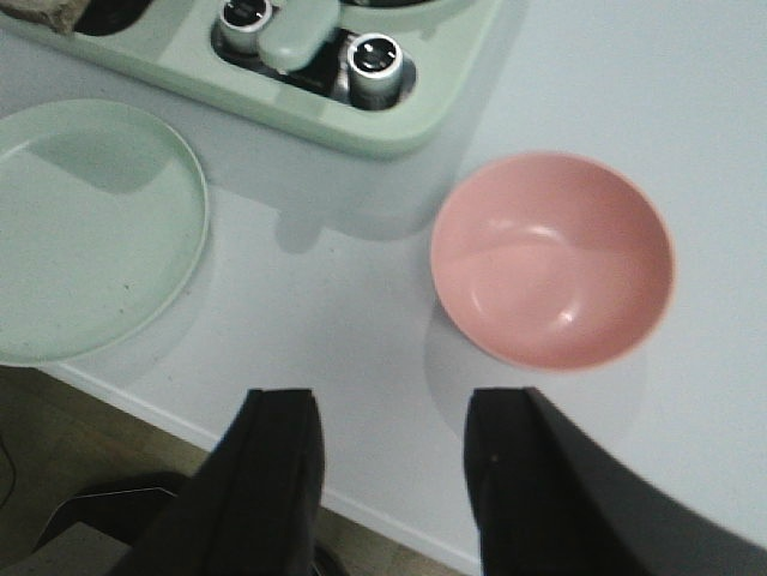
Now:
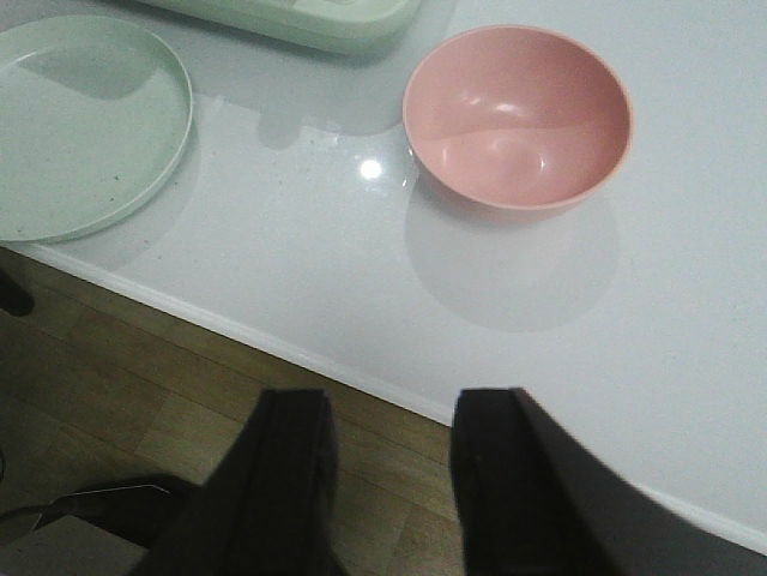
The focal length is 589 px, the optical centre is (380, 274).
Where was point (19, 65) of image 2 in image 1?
[26, 149]
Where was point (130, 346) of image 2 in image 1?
hidden
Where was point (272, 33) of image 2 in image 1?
[293, 131]
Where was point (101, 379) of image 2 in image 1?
hidden
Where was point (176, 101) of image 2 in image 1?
[190, 198]
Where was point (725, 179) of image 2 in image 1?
[766, 313]
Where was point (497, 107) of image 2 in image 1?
[529, 228]
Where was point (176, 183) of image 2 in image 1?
[189, 291]
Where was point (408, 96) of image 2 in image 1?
[436, 234]
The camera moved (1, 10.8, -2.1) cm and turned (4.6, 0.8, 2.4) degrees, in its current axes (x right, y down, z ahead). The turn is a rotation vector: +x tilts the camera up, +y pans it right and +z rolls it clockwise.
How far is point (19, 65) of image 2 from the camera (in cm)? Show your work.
Match in image 1: (26, 149)
Lens distortion: small
Corrected for the turn = (26, 149) rotated by (-4.6, -0.8, -2.4) degrees = (15, 212)
Parallax in y = 212 - 65 = 147 px
Pixels from centre = 212 - 274 = -62 px
Depth = (focal length × move down - pixels from centre × move ahead) / parallax = (589 × 10.8 - (-62) × (-2.1)) / 147 = (6361.2 - 130.2) / 147 = 6231 / 147 = 42.4 cm
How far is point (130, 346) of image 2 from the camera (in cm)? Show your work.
Match in image 1: hidden, so can't triangulate
Depth by eye ≈ 117.8 cm
